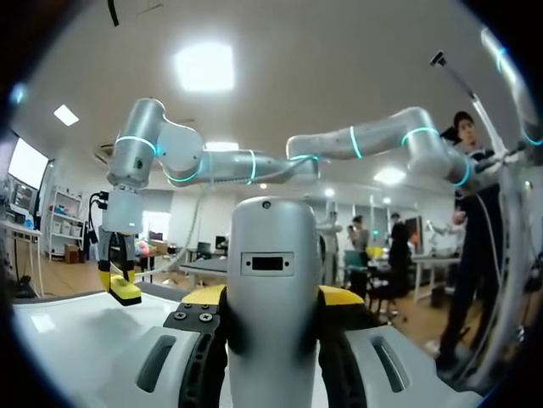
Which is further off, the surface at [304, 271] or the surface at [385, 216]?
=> the surface at [385, 216]
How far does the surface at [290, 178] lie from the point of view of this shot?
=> about 0.53 m
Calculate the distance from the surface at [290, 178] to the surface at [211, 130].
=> about 2.56 m
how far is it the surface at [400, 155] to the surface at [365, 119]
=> about 1.30 m
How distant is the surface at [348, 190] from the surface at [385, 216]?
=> about 1.39 m
